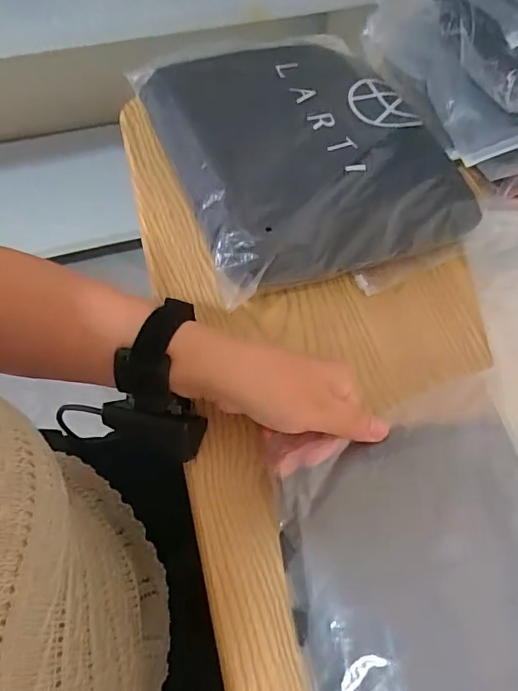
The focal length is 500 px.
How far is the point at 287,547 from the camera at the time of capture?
0.303m

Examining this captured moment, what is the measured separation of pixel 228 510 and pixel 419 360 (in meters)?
0.196

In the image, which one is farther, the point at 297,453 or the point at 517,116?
the point at 517,116

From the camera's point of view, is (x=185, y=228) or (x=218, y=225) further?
(x=185, y=228)

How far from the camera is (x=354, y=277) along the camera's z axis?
427 mm

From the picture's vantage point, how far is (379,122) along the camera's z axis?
1.496 ft

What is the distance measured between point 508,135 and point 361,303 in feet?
0.620

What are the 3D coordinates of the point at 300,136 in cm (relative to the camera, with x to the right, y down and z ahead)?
(3.6, -18.0, 43.0)

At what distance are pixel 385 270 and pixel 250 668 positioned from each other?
0.312 metres

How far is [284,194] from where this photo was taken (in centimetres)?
39.1

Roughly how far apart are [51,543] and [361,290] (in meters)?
0.301

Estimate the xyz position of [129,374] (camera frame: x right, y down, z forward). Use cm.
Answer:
(-8.2, 1.8, 31.7)

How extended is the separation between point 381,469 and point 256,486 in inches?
3.34

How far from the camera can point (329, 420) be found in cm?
30.8

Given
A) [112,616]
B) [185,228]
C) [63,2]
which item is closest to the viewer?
[112,616]

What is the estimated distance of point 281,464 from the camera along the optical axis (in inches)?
12.65

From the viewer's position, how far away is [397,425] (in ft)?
1.074

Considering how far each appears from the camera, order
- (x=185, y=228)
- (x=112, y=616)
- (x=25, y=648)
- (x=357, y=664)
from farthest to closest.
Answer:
(x=185, y=228), (x=112, y=616), (x=357, y=664), (x=25, y=648)

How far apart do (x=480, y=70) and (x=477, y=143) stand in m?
0.061

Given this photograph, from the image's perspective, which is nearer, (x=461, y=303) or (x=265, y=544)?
(x=265, y=544)

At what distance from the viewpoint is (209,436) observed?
349 millimetres

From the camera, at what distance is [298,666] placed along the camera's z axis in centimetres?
29.7

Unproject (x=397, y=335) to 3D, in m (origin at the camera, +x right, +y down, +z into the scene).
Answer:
(0.116, -0.008, 0.417)
